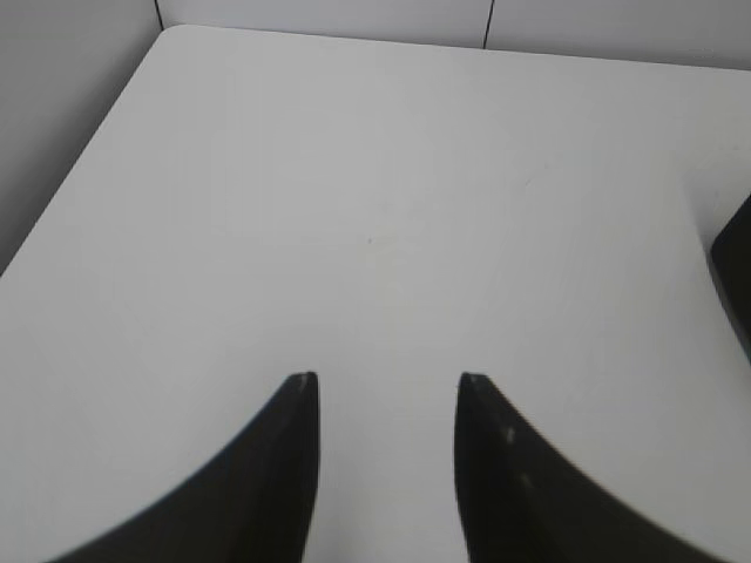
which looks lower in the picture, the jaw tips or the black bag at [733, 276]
The jaw tips
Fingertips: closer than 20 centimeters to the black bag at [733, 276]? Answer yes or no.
No
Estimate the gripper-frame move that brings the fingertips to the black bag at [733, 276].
24.1 centimeters to the right, 7.5 centimeters down, 27.4 centimeters forward
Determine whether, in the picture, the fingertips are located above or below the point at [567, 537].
Above
